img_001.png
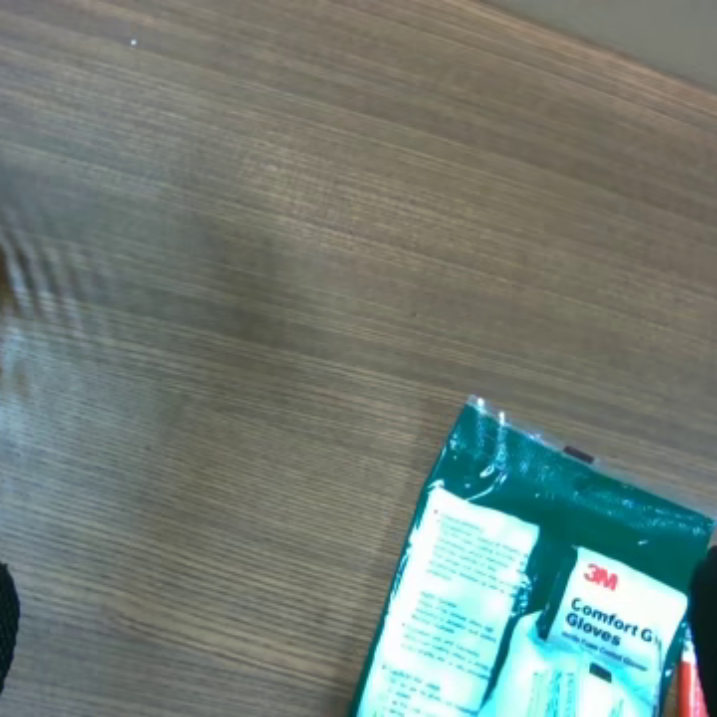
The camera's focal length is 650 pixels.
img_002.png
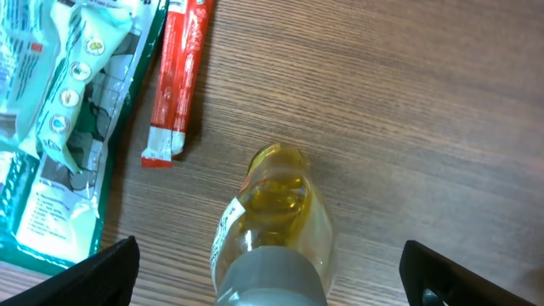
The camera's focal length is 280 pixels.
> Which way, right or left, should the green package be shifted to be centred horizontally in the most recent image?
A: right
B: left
A: right
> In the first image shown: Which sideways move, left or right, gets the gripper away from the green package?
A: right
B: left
B: left
